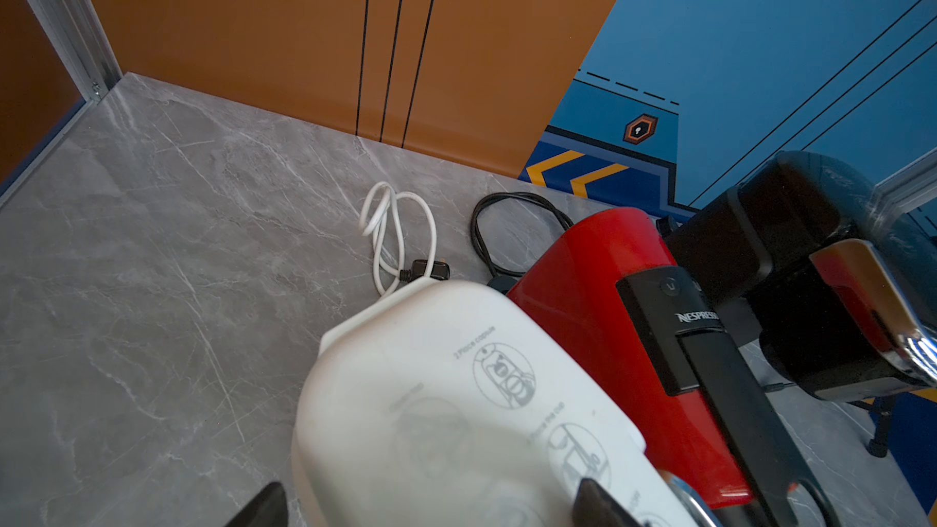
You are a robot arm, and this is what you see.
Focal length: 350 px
In which lateral direction, left or right, does the red coffee machine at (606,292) sit relative to the gripper? Answer in JSON.
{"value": "right"}
How far does the camera sit from the red coffee machine in cm? Answer in JSON.
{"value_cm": 23.6}
